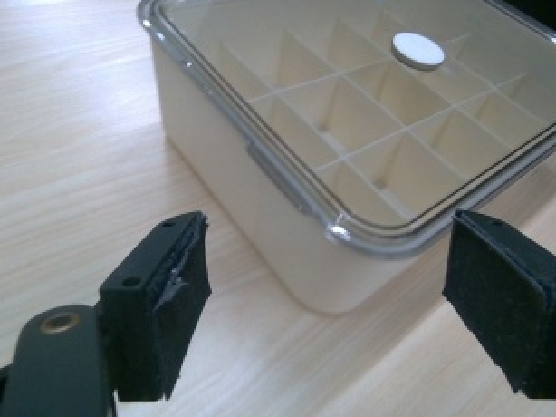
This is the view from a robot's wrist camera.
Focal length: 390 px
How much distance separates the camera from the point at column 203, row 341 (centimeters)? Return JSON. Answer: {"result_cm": 19.5}
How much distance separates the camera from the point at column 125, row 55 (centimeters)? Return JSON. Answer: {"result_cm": 32.6}
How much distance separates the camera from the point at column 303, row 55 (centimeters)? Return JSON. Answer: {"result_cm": 29.5}
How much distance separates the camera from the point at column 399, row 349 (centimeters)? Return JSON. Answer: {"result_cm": 21.0}
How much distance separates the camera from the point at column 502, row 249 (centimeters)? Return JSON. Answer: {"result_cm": 7.8}
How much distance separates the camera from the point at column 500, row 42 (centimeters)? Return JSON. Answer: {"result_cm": 33.1}
